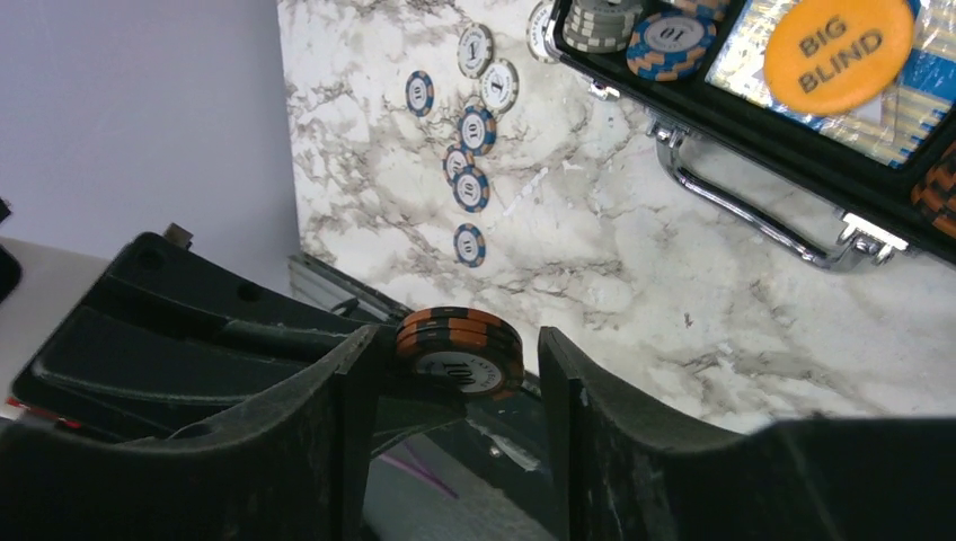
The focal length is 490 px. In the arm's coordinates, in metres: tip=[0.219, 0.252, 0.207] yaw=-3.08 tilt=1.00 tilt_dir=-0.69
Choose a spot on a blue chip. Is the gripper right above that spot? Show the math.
Blue chip: pixel (469, 239)
Going straight down, the gripper lands at: (463, 335)
Gap right in the picture ≈ -0.222 m
Gap up in the picture ≈ -0.025 m (measured parallel to the ground, though from here the point appears above the landing spot)
Picture right, in the arm's axes = (cos(yaw), sin(yaw)) = (cos(-3.08), sin(-3.08)) = (-0.998, -0.062)
Picture up, in the arm's axes = (-sin(yaw), cos(yaw)) = (0.062, -0.998)
Move = gap right × picture right + gap up × picture up = -0.222 × (-0.998, -0.062) + (-0.025) × (0.062, -0.998) = (0.220, 0.039) m
Target = tip + move = (0.219, 0.252) + (0.220, 0.039) = (0.439, 0.291) m
Distance to move = √(0.220² + 0.039²) = 0.223 m
Lined up (within 0.02 m)? 0.223 ≥ 0.02, so no
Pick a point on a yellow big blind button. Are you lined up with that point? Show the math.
Yellow big blind button: pixel (841, 40)
Going straight down, the gripper lands at: (463, 335)
Gap right in the picture ≈ 0.047 m
Gap up in the picture ≈ 0.094 m
Picture right, in the arm's axes = (cos(yaw), sin(yaw)) = (cos(-3.08), sin(-3.08)) = (-0.998, -0.062)
Picture up, in the arm's axes = (-sin(yaw), cos(yaw)) = (0.062, -0.998)
Move = gap right × picture right + gap up × picture up = 0.047 × (-0.998, -0.062) + 0.094 × (0.062, -0.998) = (-0.041, -0.097) m
Target = tip + move = (0.219, 0.252) + (-0.041, -0.097) = (0.178, 0.155) m
Distance to move = √((-0.041)² + (-0.097)²) = 0.105 m
Lined up (within 0.02 m)? 0.105 ≥ 0.02, so no
